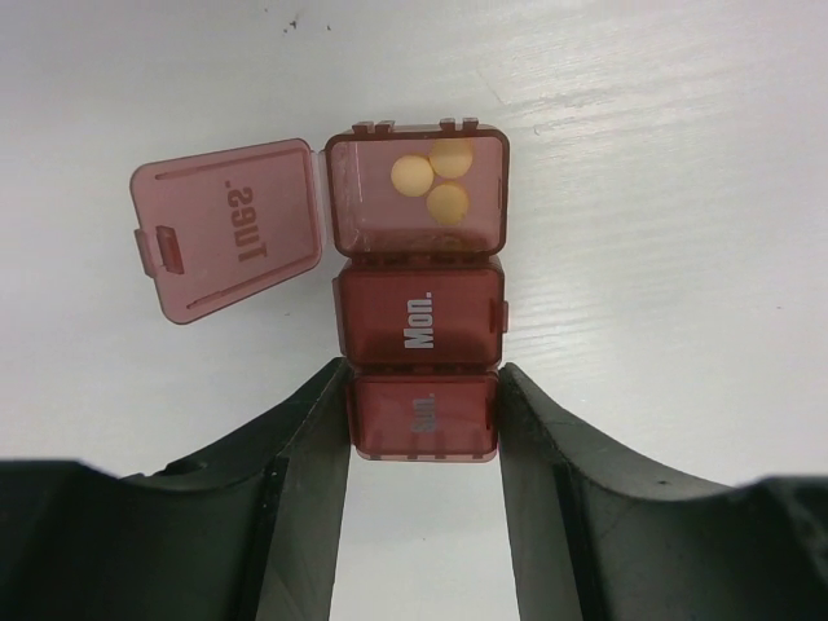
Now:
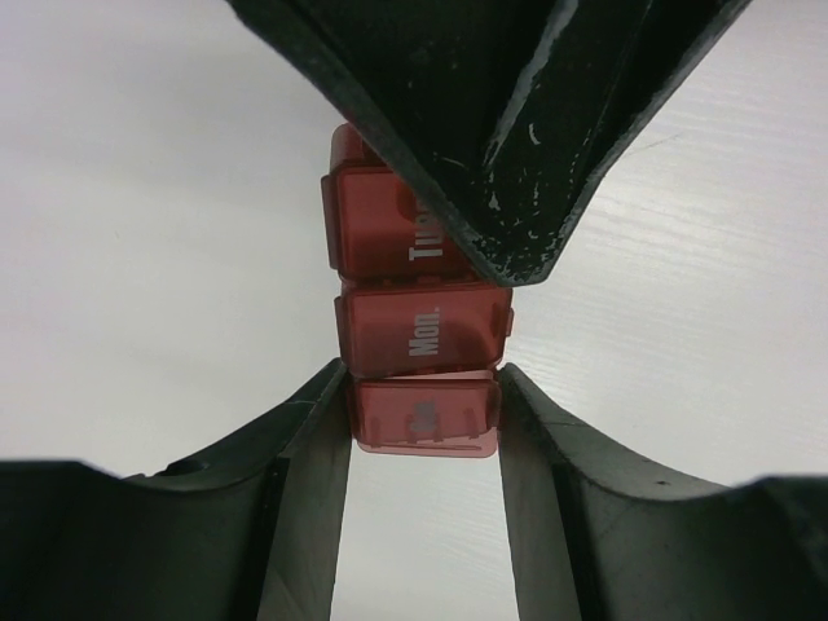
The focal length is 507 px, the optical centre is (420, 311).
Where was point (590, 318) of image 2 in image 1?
[655, 173]
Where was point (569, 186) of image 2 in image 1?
moved
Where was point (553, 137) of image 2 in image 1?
moved
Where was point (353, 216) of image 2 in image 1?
moved
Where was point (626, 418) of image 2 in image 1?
[764, 299]
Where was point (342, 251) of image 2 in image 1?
moved
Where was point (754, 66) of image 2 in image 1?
out of view
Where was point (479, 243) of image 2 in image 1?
moved
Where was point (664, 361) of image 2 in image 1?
[793, 188]
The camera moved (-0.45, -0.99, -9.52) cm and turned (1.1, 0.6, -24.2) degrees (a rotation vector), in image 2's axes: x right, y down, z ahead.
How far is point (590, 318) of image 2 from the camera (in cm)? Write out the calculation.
Match in image 1: (655, 173)
Lens distortion: small
Corrected for the turn = (655, 173) rotated by (-1.1, -0.6, 24.2) degrees = (682, 290)
Shift in x = 682 - 590 = 92 px
Pixels from centre = 682 - 420 = 262 px
Depth = (focal length * move right - pixels from centre * move ahead) / shift = (507 * (-0.45) - 262 * (-9.52)) / 92 = (-228.15 - (-2494.24)) / 92 = 2266.09 / 92 = 24.6 cm
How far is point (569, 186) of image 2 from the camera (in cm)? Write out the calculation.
Match in image 1: it moved, so can't triangulate
Depth by eye ≈ 8.6 cm
